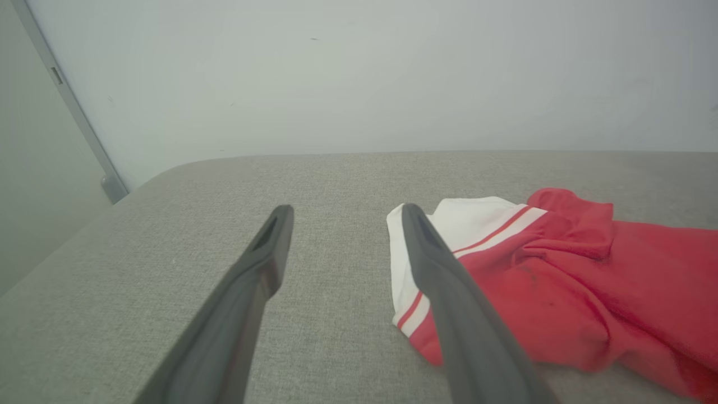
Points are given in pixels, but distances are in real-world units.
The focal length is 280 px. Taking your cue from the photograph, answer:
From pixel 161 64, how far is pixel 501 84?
0.727m

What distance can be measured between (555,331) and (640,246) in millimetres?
108

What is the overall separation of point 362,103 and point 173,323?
1.684 feet

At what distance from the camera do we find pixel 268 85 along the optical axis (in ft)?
1.944

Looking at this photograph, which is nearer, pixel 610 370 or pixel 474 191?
pixel 610 370

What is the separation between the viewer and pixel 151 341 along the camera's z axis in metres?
0.198

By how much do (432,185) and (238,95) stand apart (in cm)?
49.7

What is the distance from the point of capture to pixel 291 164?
17.10 inches

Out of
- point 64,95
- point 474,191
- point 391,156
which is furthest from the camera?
point 64,95

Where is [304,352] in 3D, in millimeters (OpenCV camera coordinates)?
(-35, 107, 184)

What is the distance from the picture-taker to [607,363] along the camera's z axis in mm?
137

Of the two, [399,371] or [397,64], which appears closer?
[399,371]

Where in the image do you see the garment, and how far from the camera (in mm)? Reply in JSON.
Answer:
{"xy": [561, 270], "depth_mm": 169}

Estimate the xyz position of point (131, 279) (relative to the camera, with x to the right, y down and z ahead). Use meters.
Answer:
(-0.211, 0.080, 0.250)

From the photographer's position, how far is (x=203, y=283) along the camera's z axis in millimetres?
237

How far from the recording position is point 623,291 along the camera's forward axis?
0.151 m

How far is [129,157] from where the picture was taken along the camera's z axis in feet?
2.413

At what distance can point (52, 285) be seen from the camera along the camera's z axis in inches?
10.04
